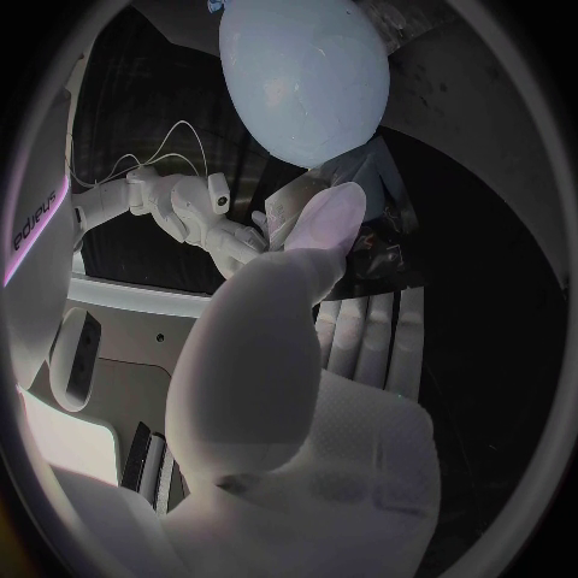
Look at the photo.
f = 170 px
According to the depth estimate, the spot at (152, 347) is 116.8 centimetres from the camera.
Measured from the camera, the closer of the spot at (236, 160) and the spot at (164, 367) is the spot at (236, 160).
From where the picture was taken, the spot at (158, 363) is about 113.4 centimetres away.
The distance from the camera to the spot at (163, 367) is 113.3 centimetres.
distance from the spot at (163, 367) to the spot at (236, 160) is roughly 149.9 centimetres
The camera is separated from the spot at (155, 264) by 123.2 centimetres.
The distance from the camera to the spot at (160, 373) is 109.6 centimetres.
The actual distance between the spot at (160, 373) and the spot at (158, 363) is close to 9.1 centimetres.
